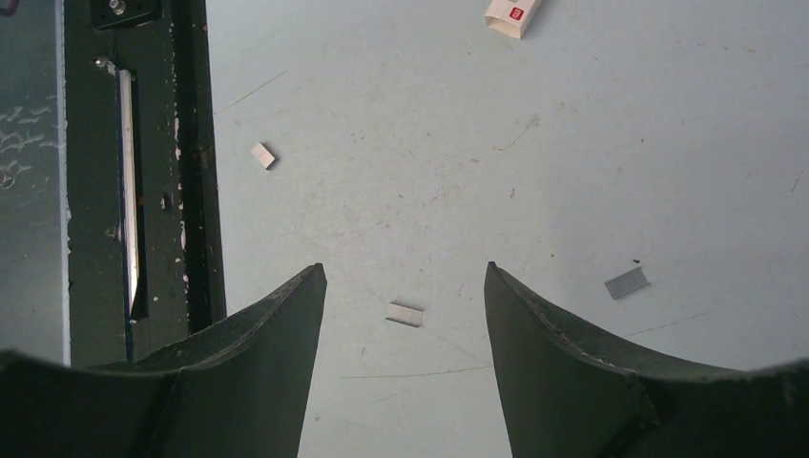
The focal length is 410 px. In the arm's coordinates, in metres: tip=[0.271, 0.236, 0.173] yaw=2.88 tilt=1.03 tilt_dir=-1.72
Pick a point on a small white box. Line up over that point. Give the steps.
Small white box: at (512, 21)
Going straight down, the gripper lands at: (445, 279)
Offset right in the image ≈ 0.053 m
Offset up in the image ≈ 0.187 m
Image right, in the arm's axes = (cos(yaw), sin(yaw)) = (cos(2.88), sin(2.88)) = (-0.966, 0.259)
Image up, in the arm's axes = (-sin(yaw), cos(yaw)) = (-0.259, -0.966)
Move = offset right * image right + offset up * image up = 0.053 * (-0.966, 0.259) + 0.187 * (-0.259, -0.966) = (-0.100, -0.167) m
New position = tip + move = (0.271, 0.236) + (-0.100, -0.167) = (0.171, 0.069) m
Distance to move = sqrt((-0.100)^2 + (-0.167)^2) = 0.195 m
Lined up to begin with (within 0.02 m)? 0.195 >= 0.02, so no
